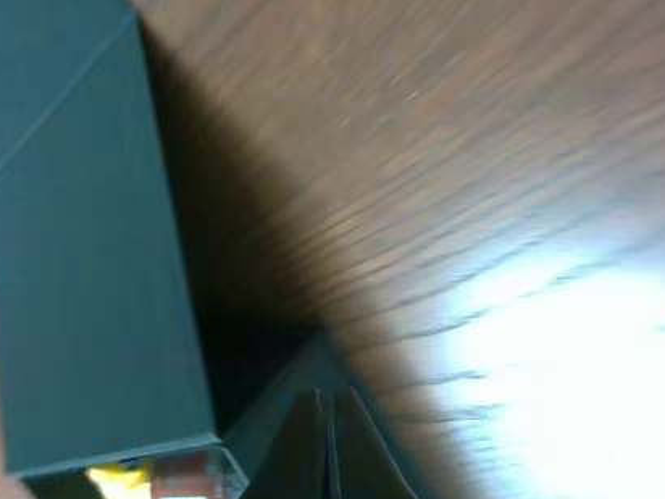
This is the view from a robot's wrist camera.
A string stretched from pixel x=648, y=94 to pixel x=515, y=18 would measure 46 mm.
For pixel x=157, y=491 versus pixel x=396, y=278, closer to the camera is pixel x=396, y=278.
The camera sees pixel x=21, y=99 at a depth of 283 mm.
